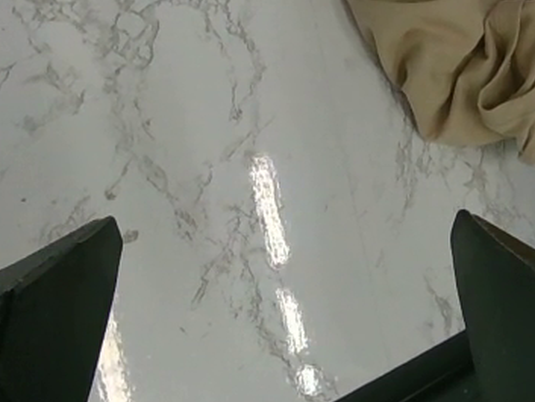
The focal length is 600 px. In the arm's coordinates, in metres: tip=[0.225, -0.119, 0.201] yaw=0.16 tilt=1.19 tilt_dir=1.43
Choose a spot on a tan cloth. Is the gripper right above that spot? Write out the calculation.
Tan cloth: pixel (467, 31)
Spot straight below the gripper: (66, 256)
Offset right in the picture ≈ 0.274 m
Offset up in the picture ≈ 0.174 m
Picture right, in the arm's axes = (cos(yaw), sin(yaw)) = (cos(0.16), sin(0.16)) = (0.987, 0.159)
Picture up, in the arm's axes = (-sin(yaw), cos(yaw)) = (-0.159, 0.987)
Move = offset right × picture right + offset up × picture up = 0.274 × (0.987, 0.159) + 0.174 × (-0.159, 0.987) = (0.243, 0.215) m
Goal = tip + move = (0.225, -0.119) + (0.243, 0.215) = (0.468, 0.096) m
Distance to move = √(0.243² + 0.215²) = 0.324 m
Lined up (within 0.02 m)? 0.324 ≥ 0.02, so no
